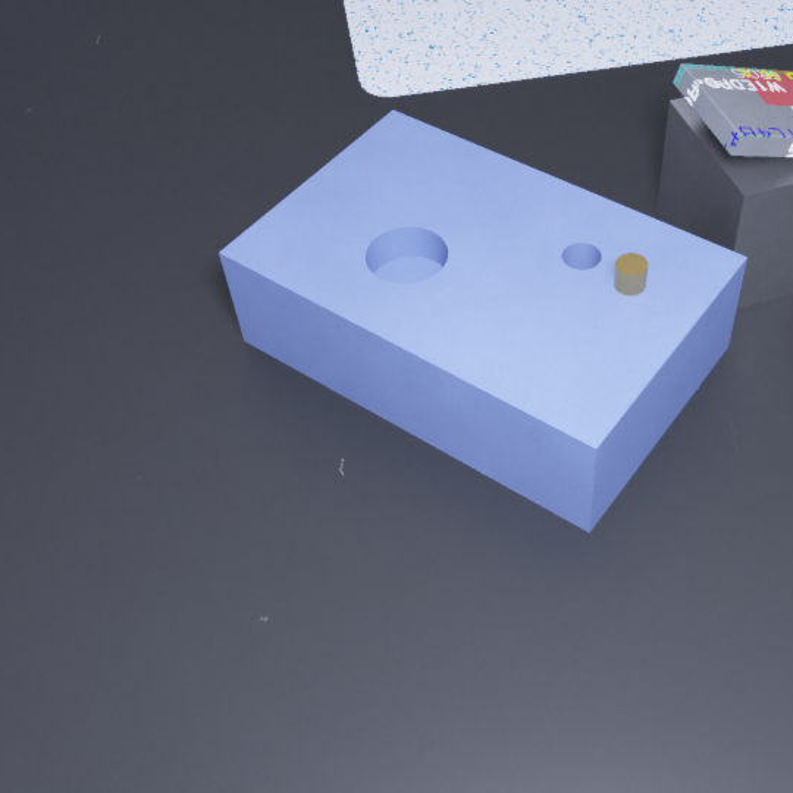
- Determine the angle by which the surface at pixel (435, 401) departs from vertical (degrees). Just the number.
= 0
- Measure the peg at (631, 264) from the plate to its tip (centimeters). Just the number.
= 0.9
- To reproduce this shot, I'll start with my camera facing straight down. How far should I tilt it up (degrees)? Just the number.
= 40
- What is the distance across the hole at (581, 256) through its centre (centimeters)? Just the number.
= 1.3
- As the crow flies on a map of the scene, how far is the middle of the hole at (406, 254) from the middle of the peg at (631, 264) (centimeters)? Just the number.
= 7.6
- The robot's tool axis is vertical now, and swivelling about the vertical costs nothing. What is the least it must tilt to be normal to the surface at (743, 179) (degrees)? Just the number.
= 1
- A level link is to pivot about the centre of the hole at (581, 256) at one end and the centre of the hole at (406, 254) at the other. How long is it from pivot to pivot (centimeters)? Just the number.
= 5.9
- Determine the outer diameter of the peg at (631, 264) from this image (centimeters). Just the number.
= 1.1
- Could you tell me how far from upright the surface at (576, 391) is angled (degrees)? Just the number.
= 90
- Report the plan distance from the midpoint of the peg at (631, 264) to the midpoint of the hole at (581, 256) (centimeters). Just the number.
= 2.0
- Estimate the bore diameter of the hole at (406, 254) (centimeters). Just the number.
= 2.8
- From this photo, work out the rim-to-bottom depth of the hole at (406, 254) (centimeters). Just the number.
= 1.4
